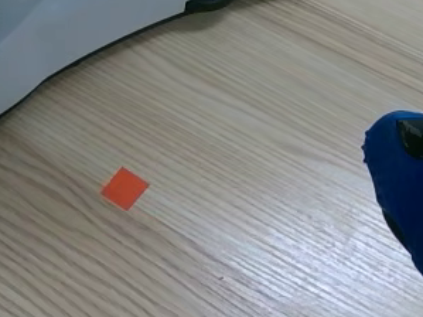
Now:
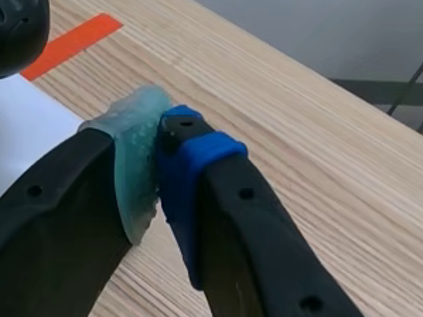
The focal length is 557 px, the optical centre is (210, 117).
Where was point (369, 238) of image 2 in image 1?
out of view
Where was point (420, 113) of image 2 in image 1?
out of view
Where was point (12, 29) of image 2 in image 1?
out of view
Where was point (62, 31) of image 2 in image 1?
out of view
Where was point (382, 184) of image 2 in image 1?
out of view
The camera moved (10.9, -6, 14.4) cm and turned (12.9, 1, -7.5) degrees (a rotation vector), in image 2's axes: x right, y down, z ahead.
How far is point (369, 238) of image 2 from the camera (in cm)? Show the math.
Match in image 1: out of view, so can't triangulate
Depth: about 30.8 cm
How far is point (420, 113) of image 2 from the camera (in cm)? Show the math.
Match in image 1: out of view, so can't triangulate
Depth: about 133.1 cm
